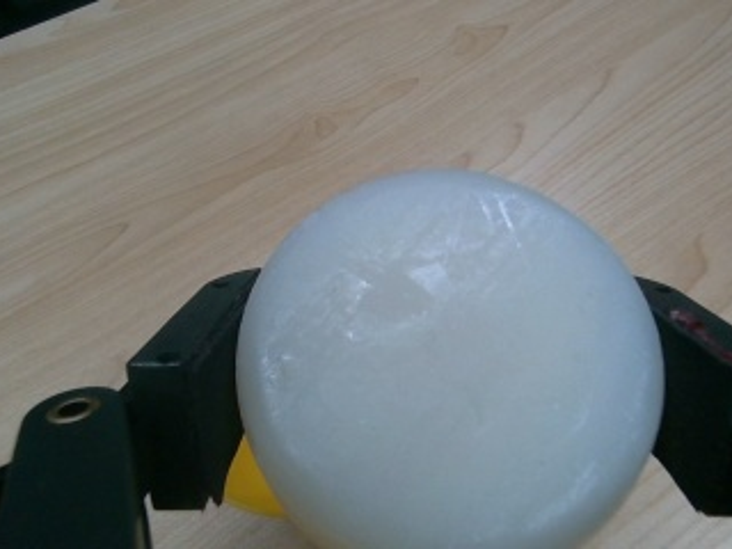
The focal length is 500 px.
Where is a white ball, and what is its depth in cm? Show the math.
Pixel: (449, 369)
Endpoints: (239, 360), (659, 360)
Apparent span = 659 - 239 = 420 px
Actual span ≈ 6.2 cm
Depth = focal length * actual span / apparent span = 500 * 6.2 / 420 = 7.4 cm
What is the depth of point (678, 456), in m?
0.077
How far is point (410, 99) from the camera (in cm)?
25.8
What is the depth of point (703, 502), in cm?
7.2
